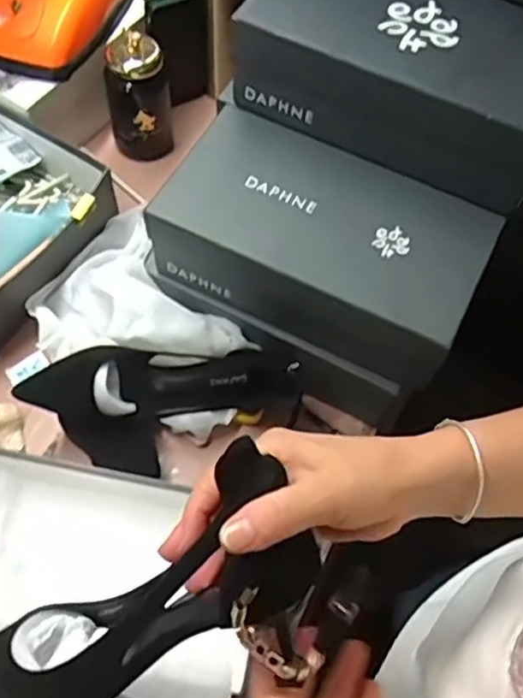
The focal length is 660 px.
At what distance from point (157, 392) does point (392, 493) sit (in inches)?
15.33

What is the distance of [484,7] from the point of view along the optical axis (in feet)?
2.001

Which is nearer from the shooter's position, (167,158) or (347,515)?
(347,515)

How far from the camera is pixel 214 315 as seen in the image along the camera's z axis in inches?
26.90

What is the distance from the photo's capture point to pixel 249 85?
2.083 feet

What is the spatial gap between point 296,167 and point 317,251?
93 mm

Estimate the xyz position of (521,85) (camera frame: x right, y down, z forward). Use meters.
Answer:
(0.214, -0.217, 0.546)

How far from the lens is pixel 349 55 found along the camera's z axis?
1.869ft

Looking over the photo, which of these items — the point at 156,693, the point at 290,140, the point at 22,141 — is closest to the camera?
the point at 156,693

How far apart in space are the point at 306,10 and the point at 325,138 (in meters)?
0.110

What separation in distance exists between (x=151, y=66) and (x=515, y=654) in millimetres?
705

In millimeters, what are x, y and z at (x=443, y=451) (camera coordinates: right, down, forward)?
(98, 55, 353)

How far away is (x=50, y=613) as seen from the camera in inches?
16.22

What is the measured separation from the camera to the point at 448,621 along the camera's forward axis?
468mm

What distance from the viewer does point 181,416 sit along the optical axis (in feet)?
2.216

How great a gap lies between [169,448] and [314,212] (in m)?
0.294

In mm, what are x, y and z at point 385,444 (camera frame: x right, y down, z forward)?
(67, 52, 353)

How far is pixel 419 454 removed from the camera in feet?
1.137

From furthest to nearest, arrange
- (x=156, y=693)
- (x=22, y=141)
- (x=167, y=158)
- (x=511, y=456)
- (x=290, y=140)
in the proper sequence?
(x=167, y=158)
(x=22, y=141)
(x=290, y=140)
(x=156, y=693)
(x=511, y=456)

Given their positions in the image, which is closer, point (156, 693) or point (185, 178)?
point (156, 693)

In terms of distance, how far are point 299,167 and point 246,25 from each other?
130mm

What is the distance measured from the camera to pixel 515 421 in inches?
14.78
